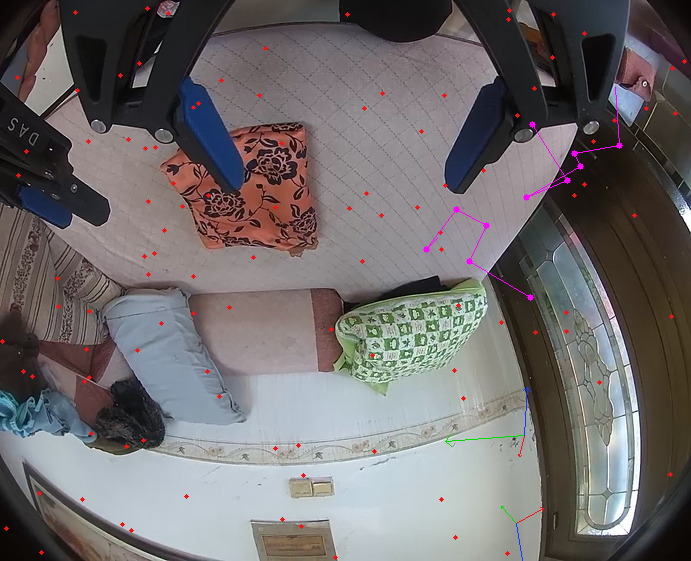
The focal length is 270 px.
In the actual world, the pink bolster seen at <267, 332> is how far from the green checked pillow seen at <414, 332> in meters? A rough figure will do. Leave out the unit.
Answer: 0.46
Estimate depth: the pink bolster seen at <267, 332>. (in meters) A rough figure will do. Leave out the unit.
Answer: 0.81
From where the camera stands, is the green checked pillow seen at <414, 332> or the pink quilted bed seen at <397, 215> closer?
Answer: pink quilted bed
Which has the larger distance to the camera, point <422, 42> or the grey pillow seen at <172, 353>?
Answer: grey pillow seen at <172, 353>
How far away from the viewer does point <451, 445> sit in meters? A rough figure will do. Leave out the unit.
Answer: 0.89
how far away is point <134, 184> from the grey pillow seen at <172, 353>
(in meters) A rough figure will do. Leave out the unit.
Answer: 0.52
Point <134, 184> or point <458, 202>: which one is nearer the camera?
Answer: point <134, 184>
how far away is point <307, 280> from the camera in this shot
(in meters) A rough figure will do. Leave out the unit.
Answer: 0.80
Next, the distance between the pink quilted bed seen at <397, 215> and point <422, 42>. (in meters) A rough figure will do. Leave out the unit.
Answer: 0.37
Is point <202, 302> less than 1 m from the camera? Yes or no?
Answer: yes
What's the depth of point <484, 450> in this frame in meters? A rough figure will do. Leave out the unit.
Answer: 0.87
